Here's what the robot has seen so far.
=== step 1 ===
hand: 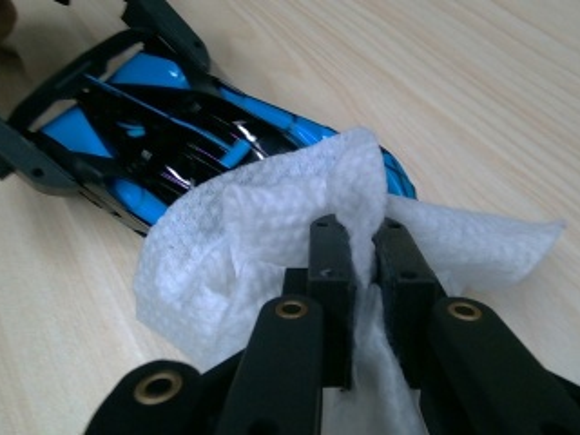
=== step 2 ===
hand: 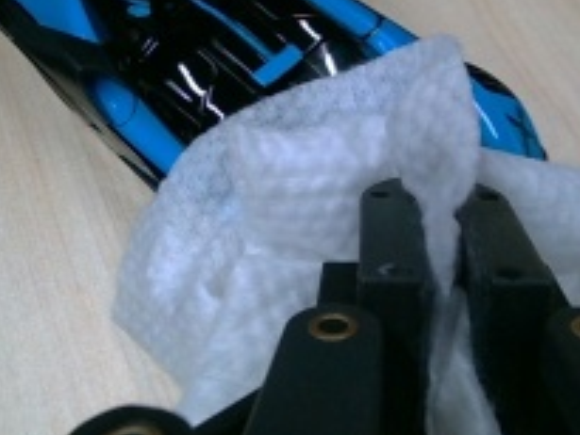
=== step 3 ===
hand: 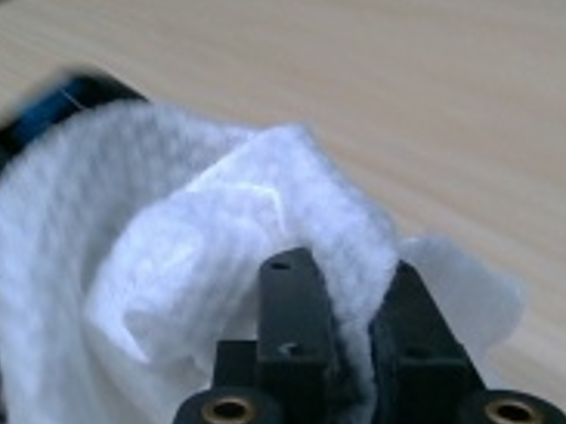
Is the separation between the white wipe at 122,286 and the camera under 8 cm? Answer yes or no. No
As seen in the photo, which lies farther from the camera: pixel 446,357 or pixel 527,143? Pixel 527,143
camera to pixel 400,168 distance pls Approximately 28.1 cm
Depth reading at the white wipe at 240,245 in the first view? Approximately 9.8 cm
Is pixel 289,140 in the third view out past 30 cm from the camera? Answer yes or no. No
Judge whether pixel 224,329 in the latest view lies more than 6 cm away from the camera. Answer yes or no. Yes
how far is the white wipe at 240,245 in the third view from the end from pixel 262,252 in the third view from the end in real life Approximately 0.6 cm
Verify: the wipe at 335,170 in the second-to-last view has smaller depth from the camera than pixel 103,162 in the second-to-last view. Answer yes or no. Yes
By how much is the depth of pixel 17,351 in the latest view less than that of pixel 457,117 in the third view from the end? 6.7 cm
